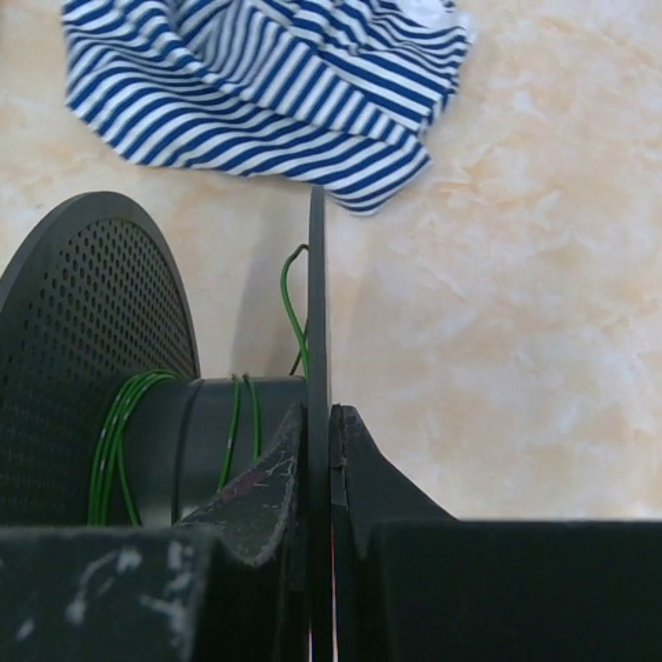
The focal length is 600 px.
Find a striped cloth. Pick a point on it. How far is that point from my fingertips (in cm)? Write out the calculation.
Where the fingertips would meet: at (329, 417), depth ≈ 14.9 cm
Striped cloth: at (294, 88), depth ≈ 31.6 cm
Forward = object depth − fingertip depth = 31.6 − 14.9 = 16.7 cm
Right of the fingertips ≈ -2.3 cm
Down from the fingertips ≈ -15.1 cm
Distance = √(forward² + right² + down²) = √(16.7² + (-2.3)² + (-15.1)²) = 22.6 cm
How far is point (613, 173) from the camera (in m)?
0.371
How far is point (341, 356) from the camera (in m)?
0.340
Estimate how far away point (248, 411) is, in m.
0.171
